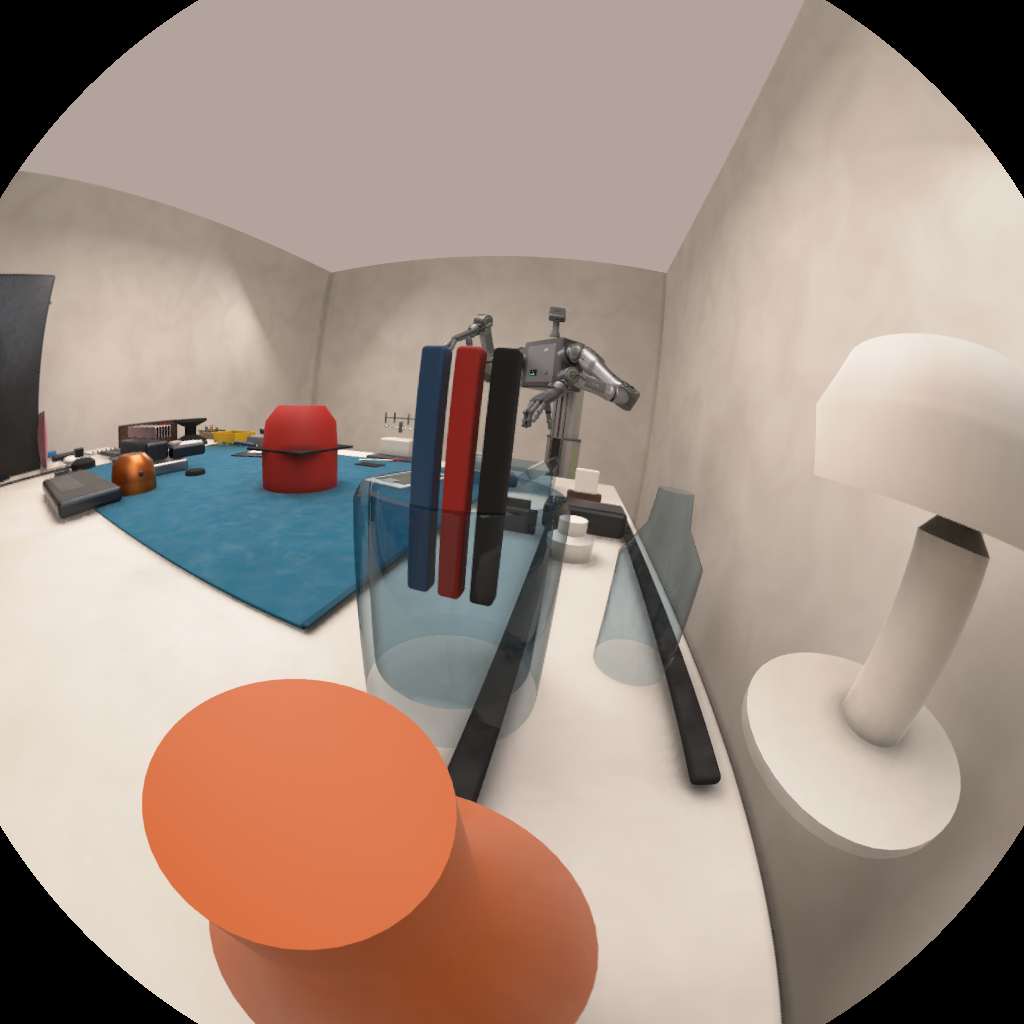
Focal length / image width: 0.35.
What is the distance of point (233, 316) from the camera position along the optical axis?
2.667 m

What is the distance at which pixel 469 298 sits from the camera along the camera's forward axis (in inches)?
147.00

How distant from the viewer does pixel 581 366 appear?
1.755 meters

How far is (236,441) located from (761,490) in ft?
9.249

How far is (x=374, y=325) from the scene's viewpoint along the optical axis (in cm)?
401.3

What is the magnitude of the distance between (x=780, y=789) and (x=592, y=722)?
0.204 m

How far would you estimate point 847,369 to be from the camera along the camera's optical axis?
22.7 centimetres

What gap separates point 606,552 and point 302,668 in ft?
2.161

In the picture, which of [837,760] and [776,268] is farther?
[776,268]

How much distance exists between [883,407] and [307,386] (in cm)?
534.9

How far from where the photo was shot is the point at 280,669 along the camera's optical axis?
12.15 inches

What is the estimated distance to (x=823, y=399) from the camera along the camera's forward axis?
0.260 meters

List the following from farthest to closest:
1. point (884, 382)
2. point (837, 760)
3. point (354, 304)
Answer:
point (354, 304)
point (837, 760)
point (884, 382)

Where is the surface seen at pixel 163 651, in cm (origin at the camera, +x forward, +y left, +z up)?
(26.0, 40.8, -16.3)

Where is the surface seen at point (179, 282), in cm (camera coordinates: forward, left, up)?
(184.9, 311.0, 214.7)

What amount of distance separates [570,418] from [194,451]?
2005mm

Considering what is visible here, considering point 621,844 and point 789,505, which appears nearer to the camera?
point 621,844

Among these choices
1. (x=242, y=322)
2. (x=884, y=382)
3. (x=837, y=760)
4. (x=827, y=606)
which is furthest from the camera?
(x=242, y=322)

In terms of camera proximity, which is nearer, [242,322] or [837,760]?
[837,760]

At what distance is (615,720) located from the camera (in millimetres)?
313

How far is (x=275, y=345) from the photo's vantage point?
134.90 inches

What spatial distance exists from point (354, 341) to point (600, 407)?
10.707ft

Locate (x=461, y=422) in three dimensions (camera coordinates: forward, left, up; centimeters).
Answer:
(25.4, 3.6, 6.4)
